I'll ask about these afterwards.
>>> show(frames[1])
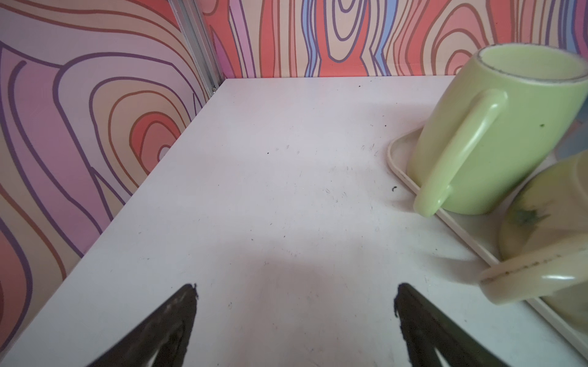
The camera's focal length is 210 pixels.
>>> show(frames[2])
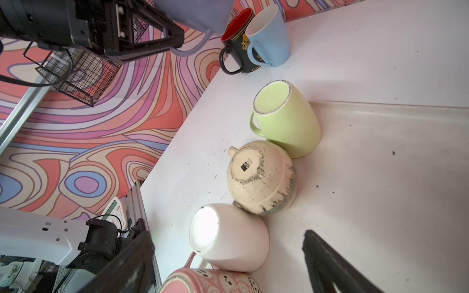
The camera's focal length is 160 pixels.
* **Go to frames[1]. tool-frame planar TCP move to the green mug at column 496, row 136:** 13.4 cm right, then 5.1 cm up
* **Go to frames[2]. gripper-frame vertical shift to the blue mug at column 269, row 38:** 12.3 cm up
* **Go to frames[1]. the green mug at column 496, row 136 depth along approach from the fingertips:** 7.0 cm
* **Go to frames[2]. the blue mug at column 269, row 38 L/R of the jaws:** right
